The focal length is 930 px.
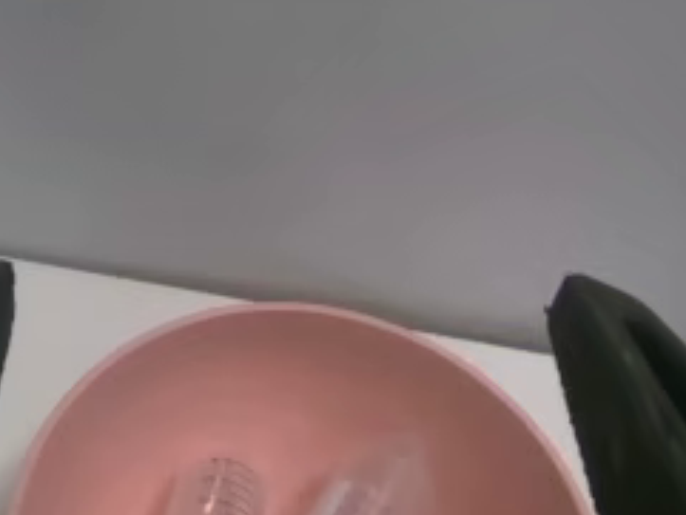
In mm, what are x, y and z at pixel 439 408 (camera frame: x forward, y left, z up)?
(275, -27, -44)

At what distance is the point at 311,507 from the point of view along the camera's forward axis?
0.859 feet

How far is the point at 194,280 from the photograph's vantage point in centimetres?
35.8

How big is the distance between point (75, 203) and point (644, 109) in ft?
0.62

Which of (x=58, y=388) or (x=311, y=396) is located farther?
(x=58, y=388)

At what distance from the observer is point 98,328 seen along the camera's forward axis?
0.34 m

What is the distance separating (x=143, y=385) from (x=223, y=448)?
0.124ft

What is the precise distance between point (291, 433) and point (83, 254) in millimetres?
121

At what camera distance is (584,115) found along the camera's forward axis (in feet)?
0.96

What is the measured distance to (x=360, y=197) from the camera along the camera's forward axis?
322mm

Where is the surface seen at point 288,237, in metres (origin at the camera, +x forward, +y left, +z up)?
(0.340, 0.021, 0.007)

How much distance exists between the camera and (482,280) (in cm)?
35.2

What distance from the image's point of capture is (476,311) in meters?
0.37

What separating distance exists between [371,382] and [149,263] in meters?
0.12

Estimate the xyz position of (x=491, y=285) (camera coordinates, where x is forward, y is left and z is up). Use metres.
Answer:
(0.355, -0.053, -0.011)

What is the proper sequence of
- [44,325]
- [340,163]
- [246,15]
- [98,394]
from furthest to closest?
[44,325], [340,163], [246,15], [98,394]

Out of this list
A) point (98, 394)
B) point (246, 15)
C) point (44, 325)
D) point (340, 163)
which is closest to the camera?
point (98, 394)

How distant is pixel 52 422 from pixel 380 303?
0.16 m

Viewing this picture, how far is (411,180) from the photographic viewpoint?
31.6 cm

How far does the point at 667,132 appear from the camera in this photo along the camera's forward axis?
0.976 feet

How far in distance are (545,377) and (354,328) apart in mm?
124

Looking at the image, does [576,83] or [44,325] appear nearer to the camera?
[576,83]

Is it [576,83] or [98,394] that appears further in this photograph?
[576,83]
